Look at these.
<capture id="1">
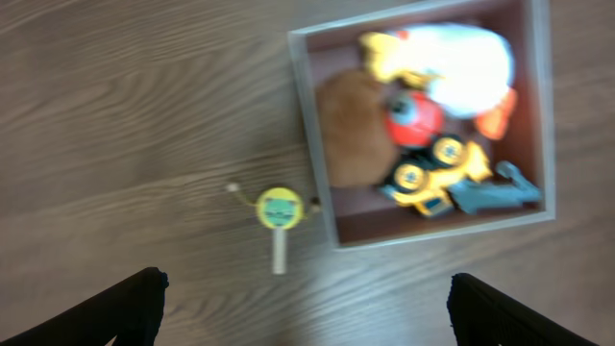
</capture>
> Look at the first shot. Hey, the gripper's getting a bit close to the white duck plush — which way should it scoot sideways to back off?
left
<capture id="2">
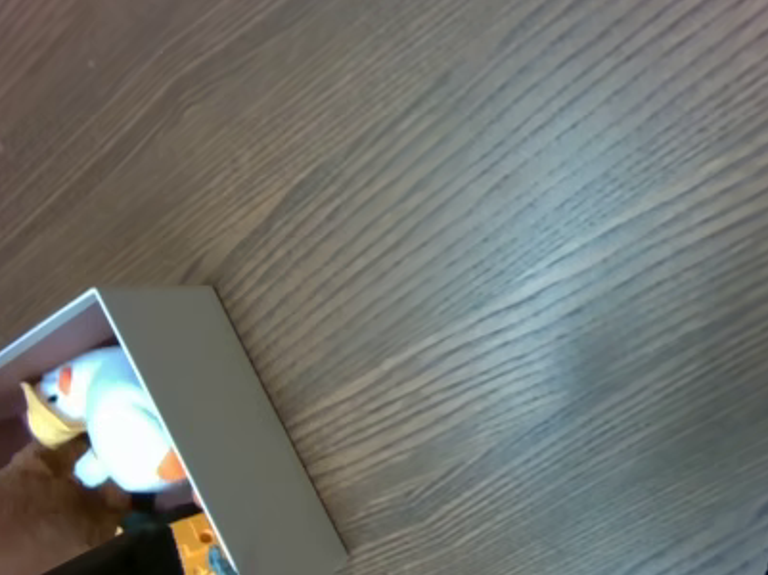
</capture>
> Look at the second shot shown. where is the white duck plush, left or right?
left
